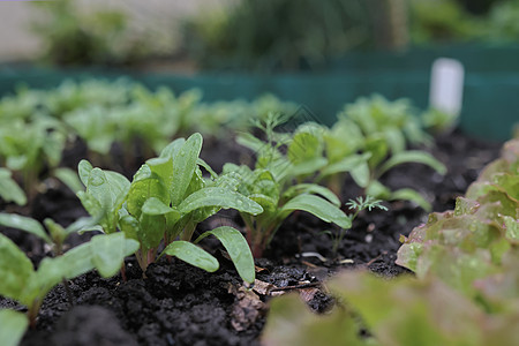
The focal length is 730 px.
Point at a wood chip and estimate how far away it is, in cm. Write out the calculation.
Position in the image: (246, 308)
Edge pixels: (242, 330), (248, 290)
Size in pixels = sqrt((248 - 242)**2 + (330 - 290)**2) = 40 px
Actual size ~ 2.0 cm
Distance from the camera = focal length * actual size / size in pixels = 730 * 2.0 / 40 = 36.5 cm
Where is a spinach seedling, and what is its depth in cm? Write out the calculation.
Position in the image: (170, 205)
Edge pixels: (80, 175), (243, 238)
Size in pixels = sqrt((243 - 80)**2 + (238 - 175)**2) = 175 px
Actual size ~ 8.9 cm
Distance from the camera = focal length * actual size / size in pixels = 730 * 8.9 / 175 = 37.1 cm
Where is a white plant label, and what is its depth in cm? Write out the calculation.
Position in the image: (446, 85)
Edge pixels: (446, 58), (448, 113)
Size in pixels = sqrt((448 - 446)**2 + (113 - 58)**2) = 55 px
Actual size ~ 6.8 cm
Distance from the camera = focal length * actual size / size in pixels = 730 * 6.8 / 55 = 90.3 cm
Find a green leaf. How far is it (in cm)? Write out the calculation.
Position in the image: (219, 201)
Edge pixels: (183, 200), (262, 208)
Size in pixels = sqrt((262 - 183)**2 + (208 - 200)**2) = 79 px
Actual size ~ 3.9 cm
Distance from the camera = focal length * actual size / size in pixels = 730 * 3.9 / 79 = 36.0 cm
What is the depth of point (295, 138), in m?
0.446
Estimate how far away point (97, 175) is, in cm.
36.9
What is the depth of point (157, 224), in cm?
37.0
